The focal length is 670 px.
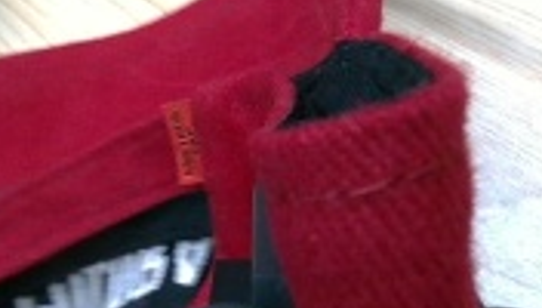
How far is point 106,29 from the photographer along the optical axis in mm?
257

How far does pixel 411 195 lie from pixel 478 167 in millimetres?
112

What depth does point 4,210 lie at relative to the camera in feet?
0.601

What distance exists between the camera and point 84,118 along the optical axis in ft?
0.710

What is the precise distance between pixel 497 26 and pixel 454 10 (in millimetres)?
15

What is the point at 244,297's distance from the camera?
9.1cm

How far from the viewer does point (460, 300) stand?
6.6cm

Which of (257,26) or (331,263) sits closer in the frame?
(331,263)

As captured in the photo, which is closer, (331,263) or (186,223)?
(331,263)

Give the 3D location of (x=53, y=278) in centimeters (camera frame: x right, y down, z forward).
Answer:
(-6.1, 3.5, 18.6)

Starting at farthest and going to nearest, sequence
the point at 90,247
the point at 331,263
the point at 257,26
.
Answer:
the point at 257,26 > the point at 90,247 > the point at 331,263

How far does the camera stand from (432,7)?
0.689ft

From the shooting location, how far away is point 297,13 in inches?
7.98

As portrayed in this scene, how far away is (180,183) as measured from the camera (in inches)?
7.19

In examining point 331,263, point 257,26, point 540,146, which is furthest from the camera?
point 257,26

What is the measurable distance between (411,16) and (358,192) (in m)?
0.158

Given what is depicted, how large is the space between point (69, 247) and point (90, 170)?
23 millimetres

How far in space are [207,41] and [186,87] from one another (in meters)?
0.018

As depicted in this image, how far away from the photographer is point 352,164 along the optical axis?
0.063 m

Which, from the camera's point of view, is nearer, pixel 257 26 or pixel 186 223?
pixel 186 223

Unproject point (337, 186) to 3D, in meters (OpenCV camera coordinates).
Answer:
(0.006, 0.003, 0.064)

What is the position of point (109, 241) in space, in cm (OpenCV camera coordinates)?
(-4.5, 2.5, 18.7)

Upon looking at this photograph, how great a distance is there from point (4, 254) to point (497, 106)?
14.0 centimetres
